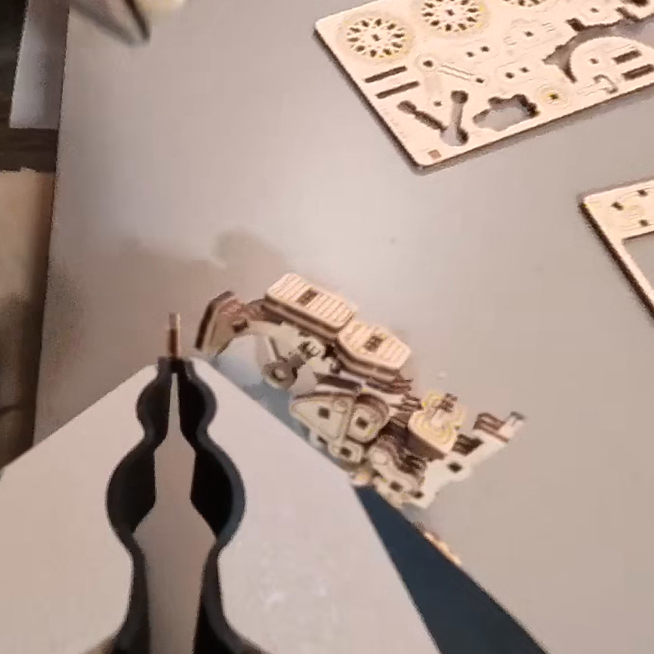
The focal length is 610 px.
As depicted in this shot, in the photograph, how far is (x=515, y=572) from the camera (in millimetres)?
186

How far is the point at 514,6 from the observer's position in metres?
0.32

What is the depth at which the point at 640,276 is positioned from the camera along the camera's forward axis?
24.9 cm

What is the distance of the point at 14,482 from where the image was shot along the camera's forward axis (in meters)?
0.08

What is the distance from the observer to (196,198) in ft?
0.78

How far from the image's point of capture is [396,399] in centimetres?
17.3

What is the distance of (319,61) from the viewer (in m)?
0.29

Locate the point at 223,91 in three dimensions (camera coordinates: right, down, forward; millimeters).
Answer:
(-48, -96, 269)

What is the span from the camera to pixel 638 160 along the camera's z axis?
0.28 m

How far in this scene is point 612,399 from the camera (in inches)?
8.83
